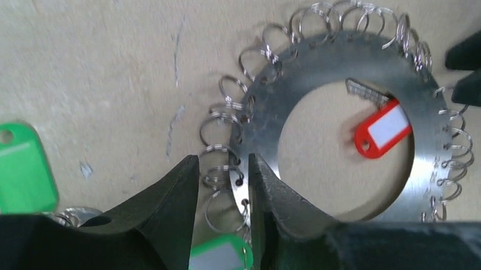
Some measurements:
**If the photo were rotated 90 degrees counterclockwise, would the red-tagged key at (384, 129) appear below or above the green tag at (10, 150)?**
above

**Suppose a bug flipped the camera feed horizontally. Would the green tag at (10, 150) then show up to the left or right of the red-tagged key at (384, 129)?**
right

